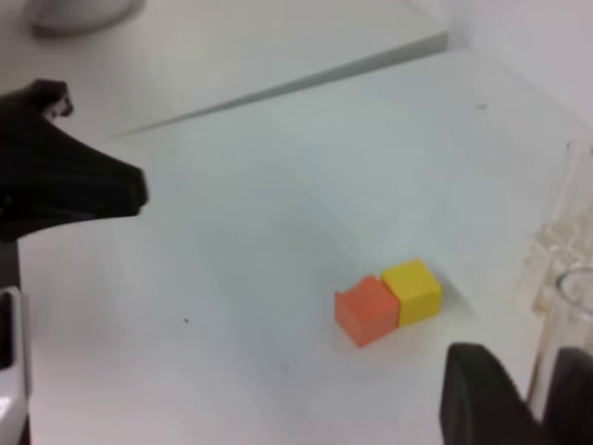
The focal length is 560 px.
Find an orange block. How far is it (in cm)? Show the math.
Location: (367, 310)
Endpoints: (339, 324), (394, 295)
Span in pixels = √((394 - 339)² + (324 - 295)²) = 62 px
Real span ≈ 4.8 cm
Depth = focal length × real span / span in pixels = 560 × 4.8 / 62 = 43.4 cm
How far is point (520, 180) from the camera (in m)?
0.555
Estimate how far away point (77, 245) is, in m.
0.521
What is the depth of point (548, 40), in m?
0.628
